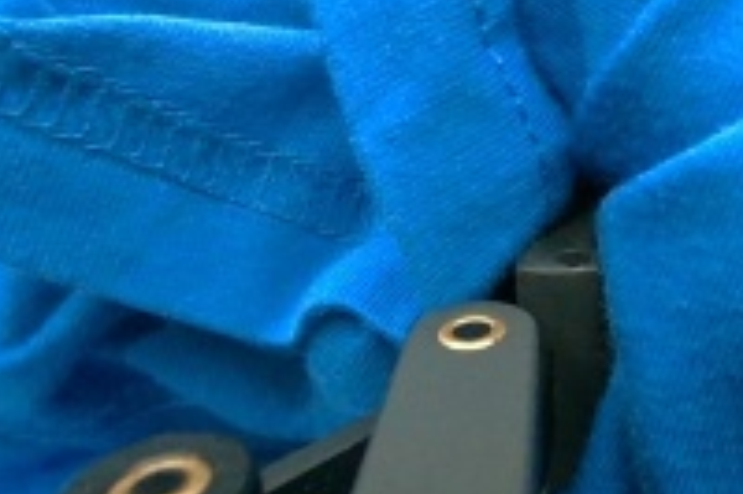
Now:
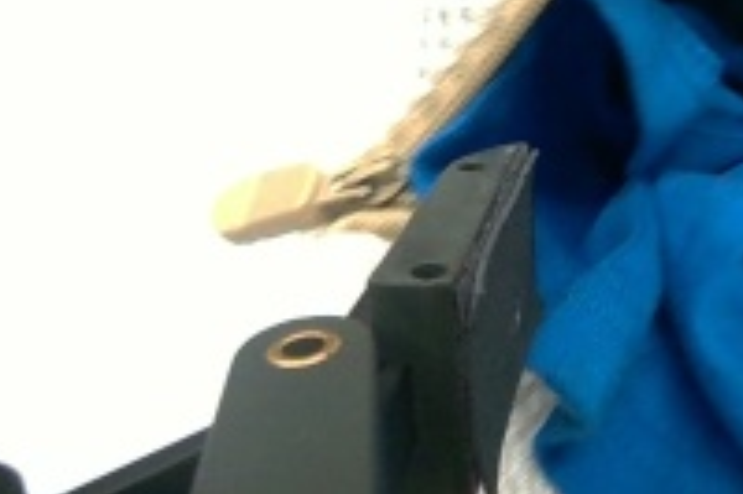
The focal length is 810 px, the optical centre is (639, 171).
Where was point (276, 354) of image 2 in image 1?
on the gripper
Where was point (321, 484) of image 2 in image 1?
on the gripper
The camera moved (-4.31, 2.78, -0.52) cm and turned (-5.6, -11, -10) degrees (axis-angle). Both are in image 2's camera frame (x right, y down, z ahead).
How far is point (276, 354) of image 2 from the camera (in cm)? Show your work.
Match in image 1: it moves with the camera, so can't triangulate
Depth by eye ≈ 6.7 cm
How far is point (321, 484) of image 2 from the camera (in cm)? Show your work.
Match in image 1: it moves with the camera, so can't triangulate
Depth by eye ≈ 5.2 cm
